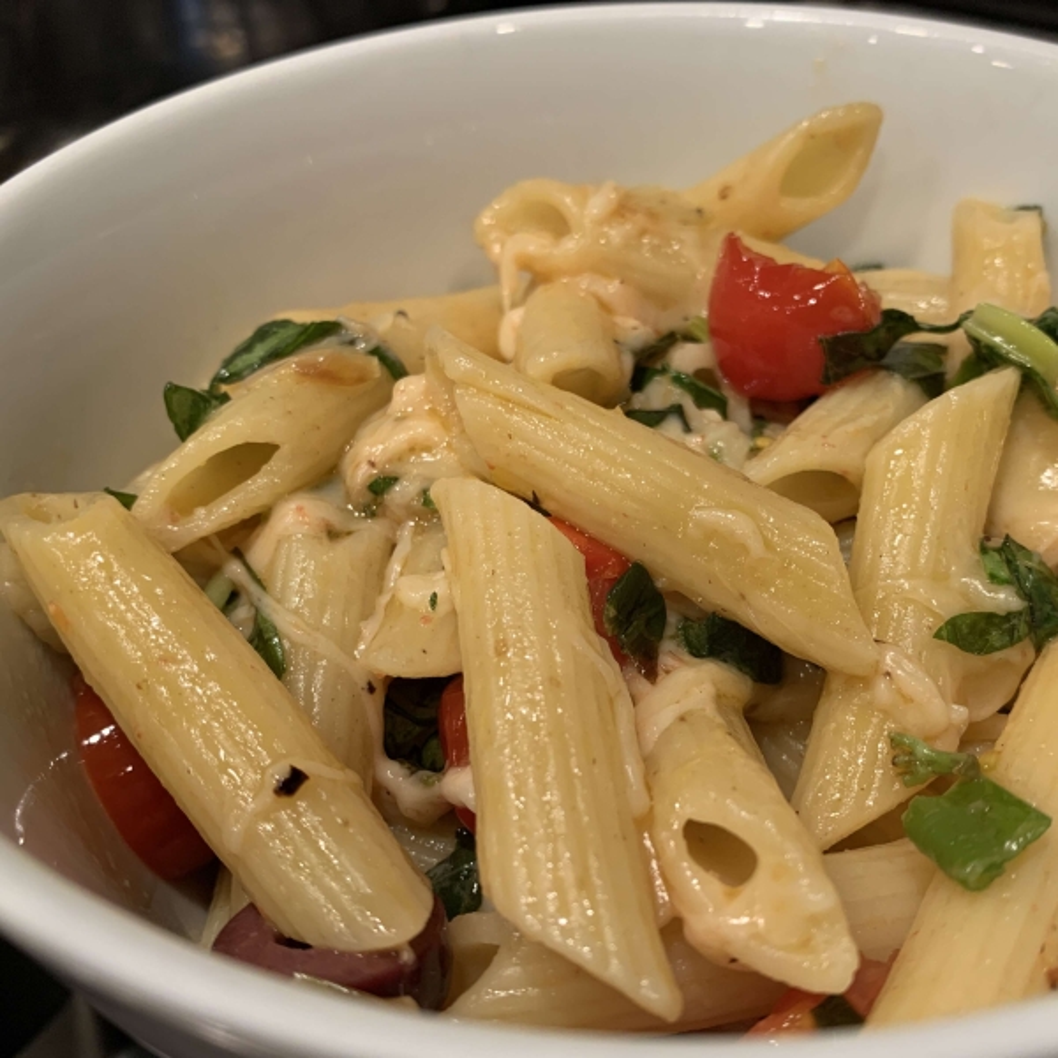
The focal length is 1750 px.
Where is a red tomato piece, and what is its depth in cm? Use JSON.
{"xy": [134, 792], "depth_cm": 17.7}
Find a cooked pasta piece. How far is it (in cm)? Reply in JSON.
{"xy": [551, 748], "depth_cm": 15.4}
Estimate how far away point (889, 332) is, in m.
0.200
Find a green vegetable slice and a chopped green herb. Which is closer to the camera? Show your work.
Green vegetable slice: at (974, 829), depth: about 15.3 cm
Chopped green herb: at (873, 342), depth: about 19.9 cm
Depths: 15.3 < 19.9
Closer to the camera: green vegetable slice
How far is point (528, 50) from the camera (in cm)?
23.2
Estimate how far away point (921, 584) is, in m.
0.172
